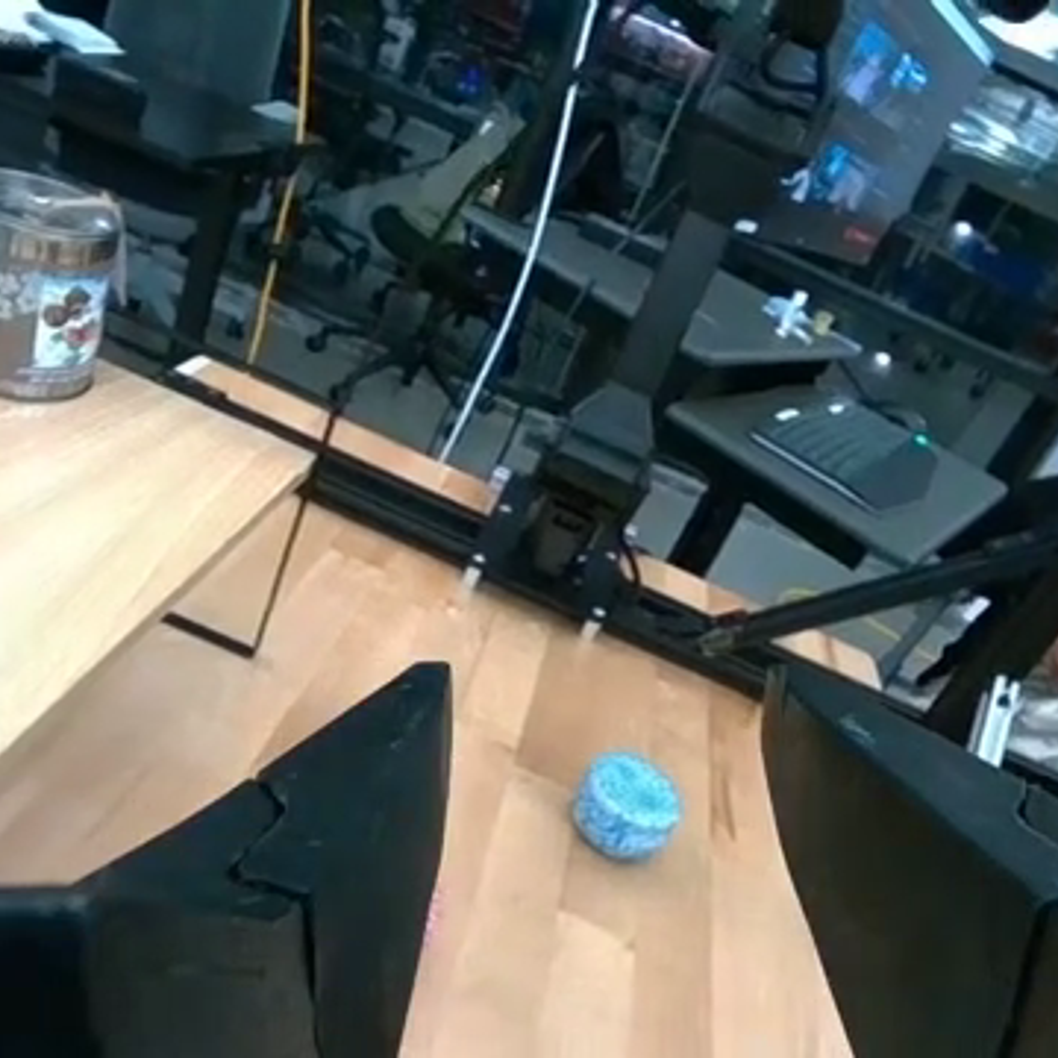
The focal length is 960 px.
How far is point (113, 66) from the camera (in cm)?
218.3
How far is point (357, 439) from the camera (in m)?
0.912
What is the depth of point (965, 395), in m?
3.636
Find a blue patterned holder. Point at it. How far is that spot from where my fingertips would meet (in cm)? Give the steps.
Where the fingertips would meet: pixel (604, 706), depth: about 11.0 cm
Blue patterned holder: pixel (630, 809), depth: about 56.3 cm
Forward = object depth - fingertip depth = 56.3 - 11.0 = 45.3 cm
Right of the fingertips: about 5.7 cm
Down from the fingertips: about 14.1 cm
Distance = sqrt(forward^2 + right^2 + down^2) = sqrt(45.3^2 + 5.7^2 + 14.1^2) = 47.8 cm
